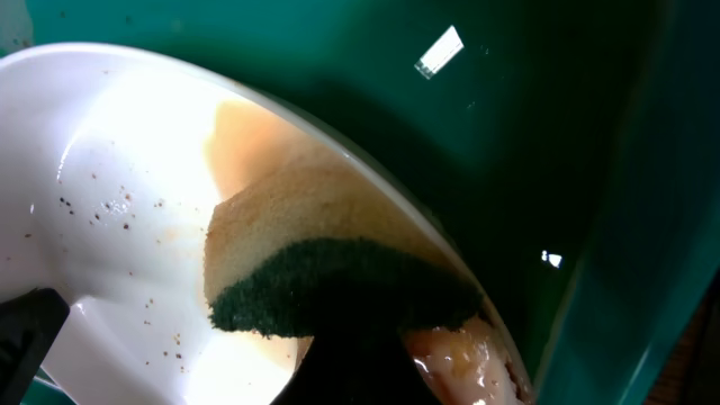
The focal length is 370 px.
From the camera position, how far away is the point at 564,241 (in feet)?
0.27

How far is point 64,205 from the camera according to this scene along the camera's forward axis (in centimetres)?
12.6

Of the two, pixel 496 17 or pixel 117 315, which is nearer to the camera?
pixel 496 17

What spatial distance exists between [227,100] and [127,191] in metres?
0.05

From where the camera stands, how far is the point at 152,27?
94 mm

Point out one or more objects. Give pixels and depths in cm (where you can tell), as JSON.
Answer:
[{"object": "sponge", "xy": [326, 270]}, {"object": "plate", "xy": [124, 203], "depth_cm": 11.7}]

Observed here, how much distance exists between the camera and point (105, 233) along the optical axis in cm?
12.6

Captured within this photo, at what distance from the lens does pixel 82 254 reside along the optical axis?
0.445 ft

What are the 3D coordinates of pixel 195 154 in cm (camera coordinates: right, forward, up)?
(-4.5, 10.0, 1.3)

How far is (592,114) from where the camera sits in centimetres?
7.0

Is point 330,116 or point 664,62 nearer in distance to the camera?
point 664,62

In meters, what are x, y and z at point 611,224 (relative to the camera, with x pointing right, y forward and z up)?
(0.054, 0.077, -0.005)

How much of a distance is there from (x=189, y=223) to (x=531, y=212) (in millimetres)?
96

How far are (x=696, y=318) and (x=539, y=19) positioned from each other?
2.78 inches

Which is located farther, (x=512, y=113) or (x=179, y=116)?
(x=179, y=116)

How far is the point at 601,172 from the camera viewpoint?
0.07 metres

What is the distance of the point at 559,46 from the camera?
0.07m
